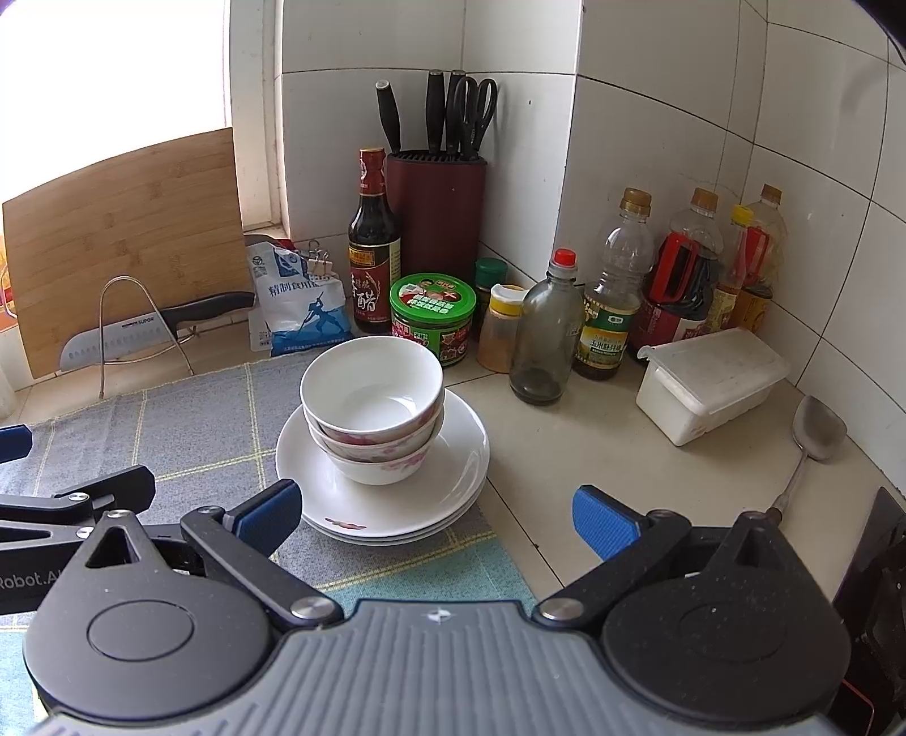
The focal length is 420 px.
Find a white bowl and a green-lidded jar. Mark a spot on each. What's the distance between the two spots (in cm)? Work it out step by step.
White bowl: pixel (375, 389), depth ~ 35.6 cm
Green-lidded jar: pixel (432, 307), depth ~ 47.4 cm
Offset across the image ~ 10.4 cm
Depth offset = 47.4 - 35.6 = 11.8 cm
Total distance = sqrt(offset across the image**2 + depth offset**2) = sqrt(10.4**2 + 11.8**2) = 15.7 cm
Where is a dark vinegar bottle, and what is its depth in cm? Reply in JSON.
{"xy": [372, 228], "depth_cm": 48.4}
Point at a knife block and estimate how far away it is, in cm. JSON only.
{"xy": [435, 195], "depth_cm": 48.3}
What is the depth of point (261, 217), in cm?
60.2
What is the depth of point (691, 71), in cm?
34.4
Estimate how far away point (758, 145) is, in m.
0.462
